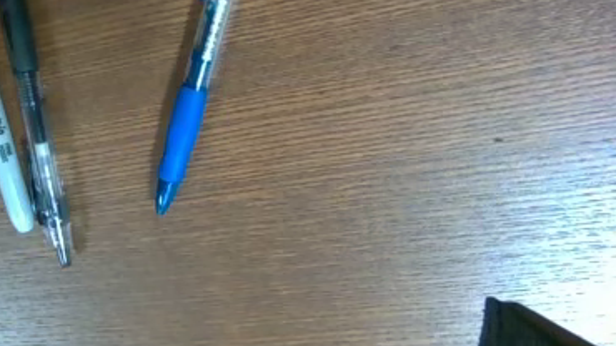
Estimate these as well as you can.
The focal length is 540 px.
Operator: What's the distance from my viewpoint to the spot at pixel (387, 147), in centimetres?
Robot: I'd say 22.1 cm.
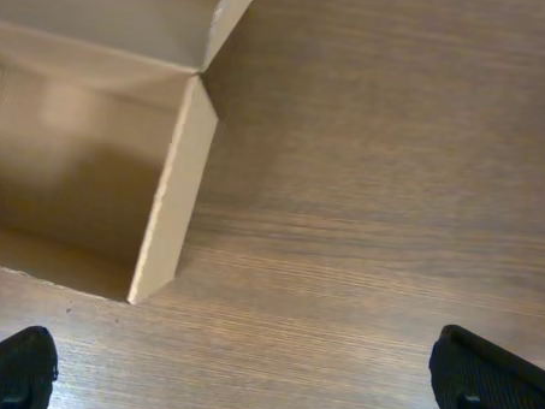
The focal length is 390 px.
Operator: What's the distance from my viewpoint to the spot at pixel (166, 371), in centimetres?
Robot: I'd say 30.9 cm.
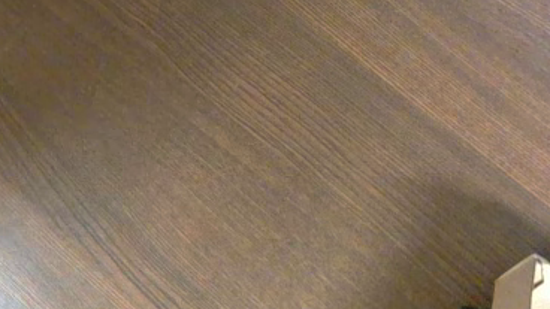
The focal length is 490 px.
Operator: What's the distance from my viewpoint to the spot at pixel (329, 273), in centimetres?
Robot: I'd say 40.1 cm.
